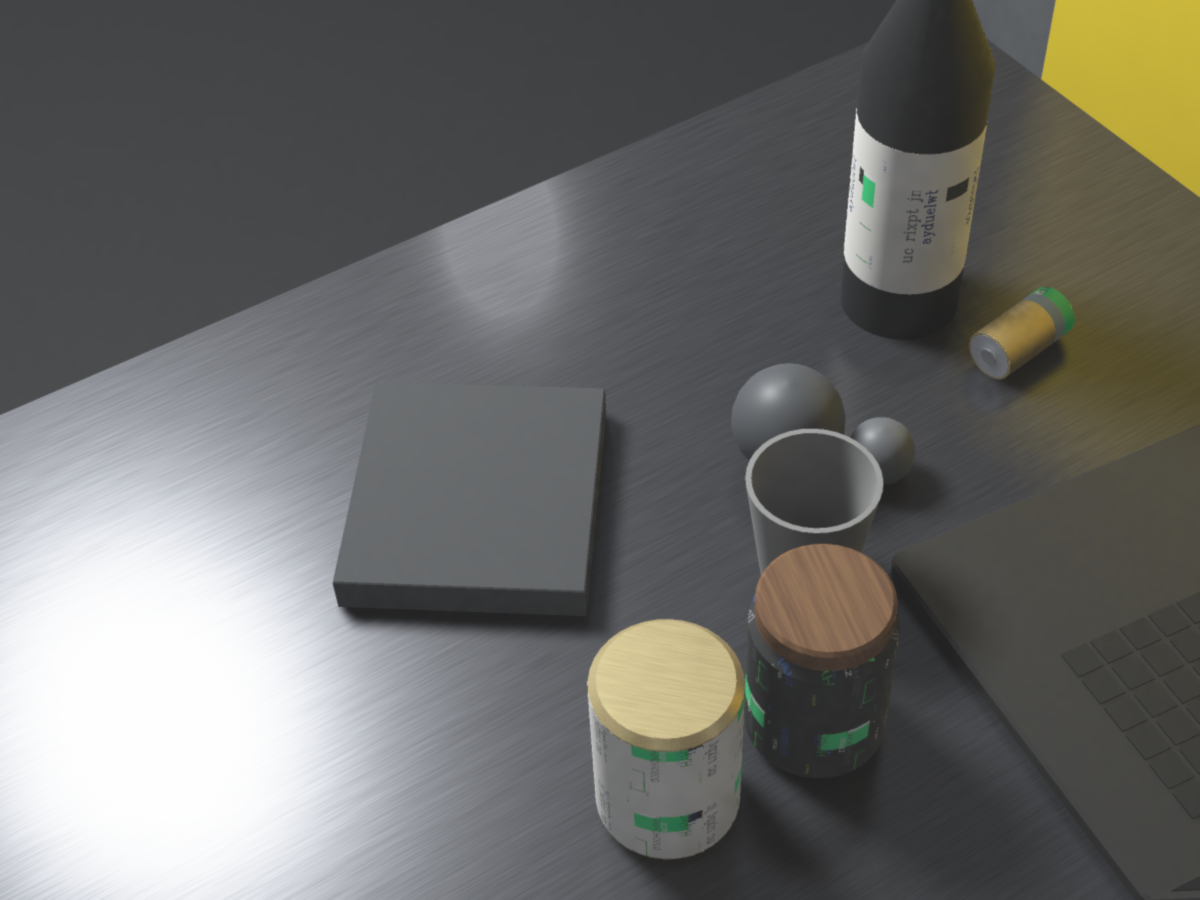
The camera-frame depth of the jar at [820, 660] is 83.6cm.
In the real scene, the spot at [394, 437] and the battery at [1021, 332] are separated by 38.7cm, point to point.
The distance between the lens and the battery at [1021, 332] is 108.1cm.
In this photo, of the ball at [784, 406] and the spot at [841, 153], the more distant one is the spot at [841, 153].
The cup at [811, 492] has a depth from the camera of 99.2cm.
